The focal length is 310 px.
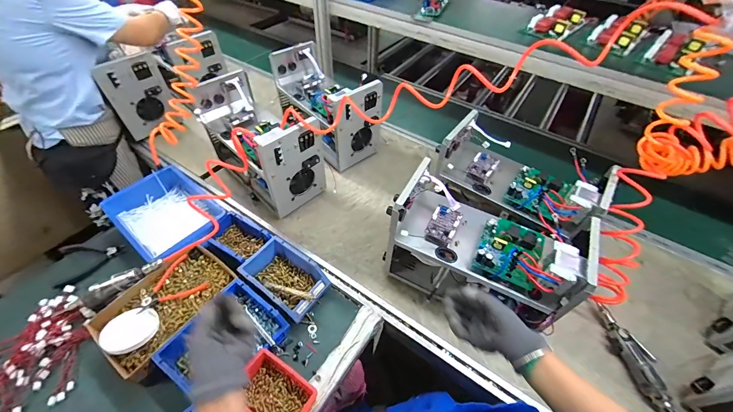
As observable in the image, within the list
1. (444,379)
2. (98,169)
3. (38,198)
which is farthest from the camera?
(38,198)

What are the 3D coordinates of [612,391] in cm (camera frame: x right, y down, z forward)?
(51.8, 39.0, 65.0)

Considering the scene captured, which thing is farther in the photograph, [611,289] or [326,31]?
[326,31]

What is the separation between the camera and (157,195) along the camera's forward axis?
923 mm

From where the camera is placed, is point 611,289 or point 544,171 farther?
point 544,171

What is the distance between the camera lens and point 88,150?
3.440ft

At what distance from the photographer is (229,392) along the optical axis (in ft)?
1.25

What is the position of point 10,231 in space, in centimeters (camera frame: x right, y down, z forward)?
(-155.4, 11.0, 135.1)

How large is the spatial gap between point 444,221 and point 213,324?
1.588ft

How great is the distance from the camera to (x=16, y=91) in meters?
0.93

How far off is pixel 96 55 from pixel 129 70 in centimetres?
8.6

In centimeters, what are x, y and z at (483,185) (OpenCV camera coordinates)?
(29.7, -5.2, 78.8)

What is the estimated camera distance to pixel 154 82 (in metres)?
1.08

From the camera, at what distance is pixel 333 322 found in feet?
2.34

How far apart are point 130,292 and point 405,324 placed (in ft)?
2.08

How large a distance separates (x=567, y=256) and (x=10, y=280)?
2193 millimetres

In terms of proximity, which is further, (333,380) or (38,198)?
(38,198)

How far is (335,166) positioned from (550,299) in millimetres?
727

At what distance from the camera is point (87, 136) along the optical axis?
3.334ft

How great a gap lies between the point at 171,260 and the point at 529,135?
53.12 inches

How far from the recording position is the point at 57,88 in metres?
0.92

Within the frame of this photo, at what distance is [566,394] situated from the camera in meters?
0.42

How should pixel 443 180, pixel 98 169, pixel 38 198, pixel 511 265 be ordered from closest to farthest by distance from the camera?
pixel 511 265 < pixel 443 180 < pixel 98 169 < pixel 38 198
